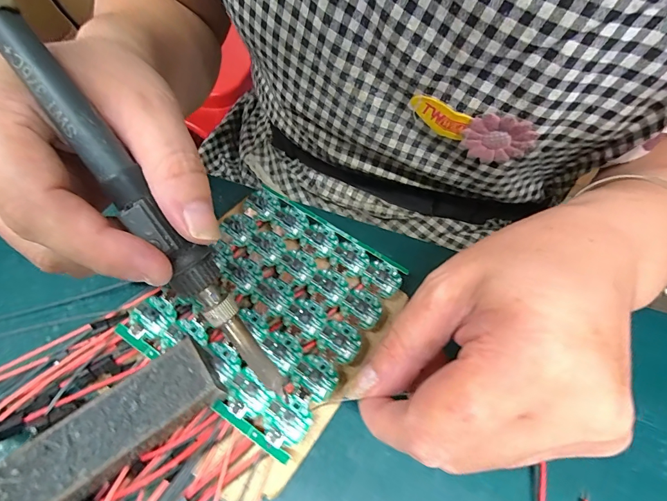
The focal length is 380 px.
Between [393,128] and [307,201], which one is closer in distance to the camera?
[393,128]

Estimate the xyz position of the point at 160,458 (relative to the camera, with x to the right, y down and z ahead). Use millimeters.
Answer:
(-78, 93, 169)

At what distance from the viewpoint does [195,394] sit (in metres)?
0.162

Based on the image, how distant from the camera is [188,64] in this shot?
0.282 m

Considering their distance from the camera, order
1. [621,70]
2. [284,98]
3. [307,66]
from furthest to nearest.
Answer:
1. [284,98]
2. [307,66]
3. [621,70]

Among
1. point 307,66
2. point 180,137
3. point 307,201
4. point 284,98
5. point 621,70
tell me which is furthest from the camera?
point 307,201

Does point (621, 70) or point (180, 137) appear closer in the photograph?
point (180, 137)

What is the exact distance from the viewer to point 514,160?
0.231 m

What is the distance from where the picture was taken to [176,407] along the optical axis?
16.0 centimetres

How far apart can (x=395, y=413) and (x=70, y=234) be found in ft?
0.385

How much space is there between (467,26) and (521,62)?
0.031 meters

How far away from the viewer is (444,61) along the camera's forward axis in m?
0.192

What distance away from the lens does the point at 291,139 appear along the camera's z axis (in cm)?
32.6

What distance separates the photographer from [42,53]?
120 millimetres

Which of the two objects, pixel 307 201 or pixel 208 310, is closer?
pixel 208 310

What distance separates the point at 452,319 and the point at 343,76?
0.509 feet

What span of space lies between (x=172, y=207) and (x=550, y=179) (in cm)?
27.3

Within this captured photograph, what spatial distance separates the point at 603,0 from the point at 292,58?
158 mm

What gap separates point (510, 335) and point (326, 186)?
241mm

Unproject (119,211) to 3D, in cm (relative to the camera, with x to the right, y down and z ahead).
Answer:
(-7.4, -1.3, 13.0)

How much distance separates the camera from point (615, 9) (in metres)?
0.154

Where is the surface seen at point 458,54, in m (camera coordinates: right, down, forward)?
(0.062, -0.097, 0.186)

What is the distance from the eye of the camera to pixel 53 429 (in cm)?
15.8
